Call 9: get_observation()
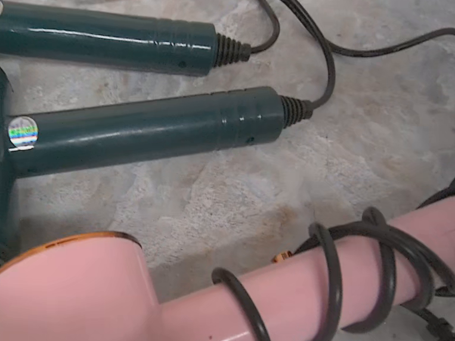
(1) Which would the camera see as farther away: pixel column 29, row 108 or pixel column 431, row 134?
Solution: Pixel column 431, row 134
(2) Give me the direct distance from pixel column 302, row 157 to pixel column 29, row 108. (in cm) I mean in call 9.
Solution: 17.9 cm
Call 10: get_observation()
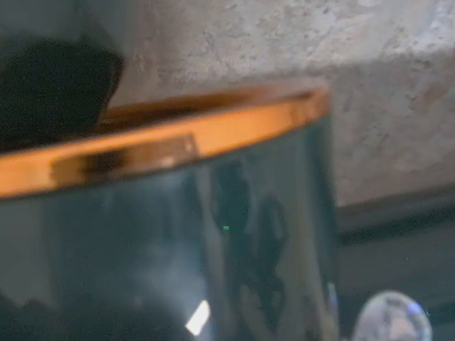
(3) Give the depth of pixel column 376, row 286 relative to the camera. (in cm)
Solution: 8.8 cm
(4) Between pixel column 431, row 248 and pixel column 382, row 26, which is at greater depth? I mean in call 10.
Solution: Pixel column 382, row 26
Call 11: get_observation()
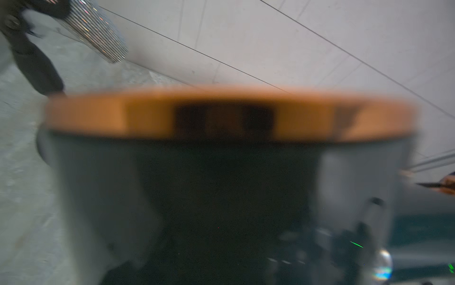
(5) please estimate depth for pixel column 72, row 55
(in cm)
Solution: 29.7 cm
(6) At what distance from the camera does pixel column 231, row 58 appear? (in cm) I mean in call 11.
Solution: 33.9 cm
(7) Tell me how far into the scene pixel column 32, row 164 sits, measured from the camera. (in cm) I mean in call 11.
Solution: 21.5 cm
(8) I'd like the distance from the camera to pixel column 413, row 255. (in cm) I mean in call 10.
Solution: 9.2 cm
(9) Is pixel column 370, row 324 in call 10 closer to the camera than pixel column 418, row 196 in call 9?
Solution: Yep
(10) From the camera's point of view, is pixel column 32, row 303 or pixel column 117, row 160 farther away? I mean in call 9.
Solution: Pixel column 117, row 160
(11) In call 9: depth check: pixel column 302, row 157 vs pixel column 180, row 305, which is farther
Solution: Pixel column 302, row 157
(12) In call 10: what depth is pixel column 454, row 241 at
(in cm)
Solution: 9.5 cm
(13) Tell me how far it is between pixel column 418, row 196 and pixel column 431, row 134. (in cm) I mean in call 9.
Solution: 4.7 cm
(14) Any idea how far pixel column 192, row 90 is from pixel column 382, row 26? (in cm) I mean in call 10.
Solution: 5.1 cm
